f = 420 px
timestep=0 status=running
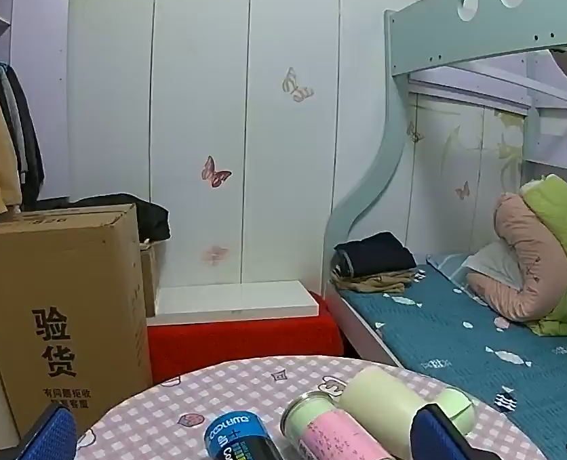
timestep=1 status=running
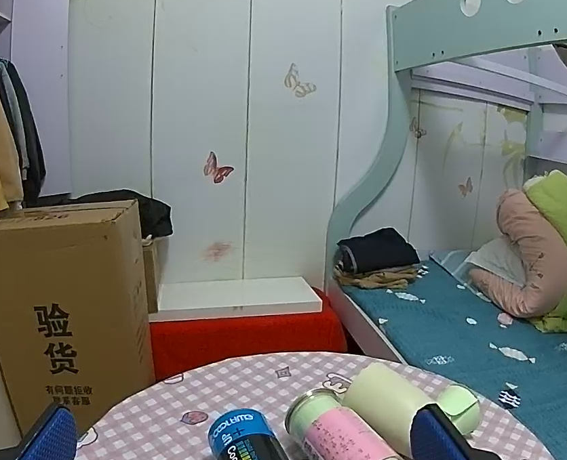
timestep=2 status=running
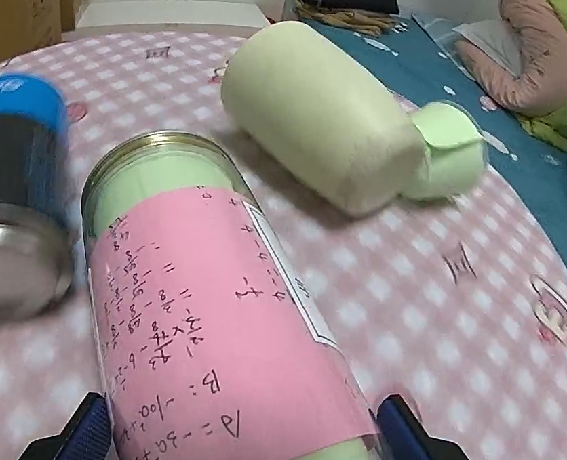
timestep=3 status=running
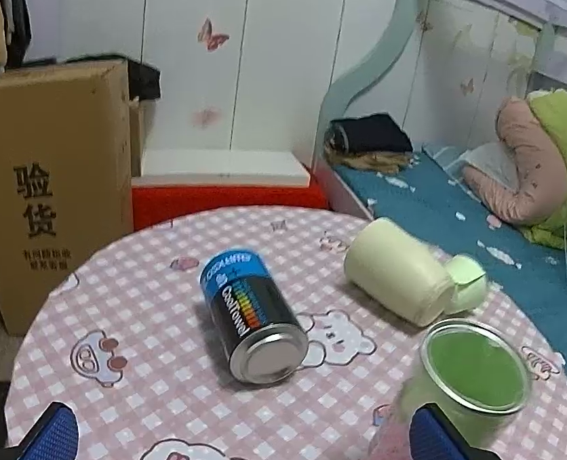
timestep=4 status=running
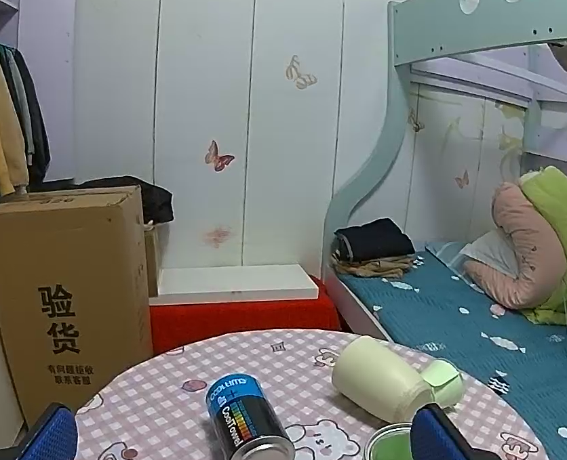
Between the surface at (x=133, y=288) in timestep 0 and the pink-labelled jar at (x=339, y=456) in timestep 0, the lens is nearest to the pink-labelled jar at (x=339, y=456) in timestep 0.
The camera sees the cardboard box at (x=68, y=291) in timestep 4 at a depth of 1.05 m.
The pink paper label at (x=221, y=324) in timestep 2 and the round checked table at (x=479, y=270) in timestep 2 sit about 0.20 m from each other.
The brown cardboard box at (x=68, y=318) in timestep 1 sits 1.01 m from the camera.
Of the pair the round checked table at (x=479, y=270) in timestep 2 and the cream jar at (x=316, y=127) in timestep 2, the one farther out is the round checked table.
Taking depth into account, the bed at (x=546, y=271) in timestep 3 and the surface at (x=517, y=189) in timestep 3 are 0.38 m apart.
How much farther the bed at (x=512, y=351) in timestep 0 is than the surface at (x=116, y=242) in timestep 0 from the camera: 0.20 m.
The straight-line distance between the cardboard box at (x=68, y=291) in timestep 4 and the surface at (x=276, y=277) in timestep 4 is 0.92 m.
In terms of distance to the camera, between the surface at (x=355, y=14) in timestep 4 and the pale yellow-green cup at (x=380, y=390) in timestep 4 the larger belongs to the surface at (x=355, y=14) in timestep 4.
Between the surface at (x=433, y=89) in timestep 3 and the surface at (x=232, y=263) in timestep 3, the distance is 1.82 m.
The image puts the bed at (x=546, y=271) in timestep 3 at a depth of 1.20 m.
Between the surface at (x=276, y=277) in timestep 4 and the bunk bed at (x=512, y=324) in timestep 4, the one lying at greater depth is the surface at (x=276, y=277) in timestep 4.
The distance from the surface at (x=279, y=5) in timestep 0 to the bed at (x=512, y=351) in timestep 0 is 1.62 m.
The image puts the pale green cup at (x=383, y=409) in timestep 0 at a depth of 0.41 m.
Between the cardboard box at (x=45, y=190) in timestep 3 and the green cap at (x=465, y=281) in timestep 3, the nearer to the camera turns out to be the green cap.
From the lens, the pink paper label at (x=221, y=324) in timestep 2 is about 0.09 m away.
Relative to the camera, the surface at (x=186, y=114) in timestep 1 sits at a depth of 1.66 m.
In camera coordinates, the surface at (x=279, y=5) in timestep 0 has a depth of 1.65 m.
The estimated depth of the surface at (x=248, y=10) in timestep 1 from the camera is 1.62 m.
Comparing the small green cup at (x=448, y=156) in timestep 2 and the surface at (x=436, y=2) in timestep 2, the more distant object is the surface at (x=436, y=2) in timestep 2.
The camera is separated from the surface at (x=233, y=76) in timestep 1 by 1.67 m.
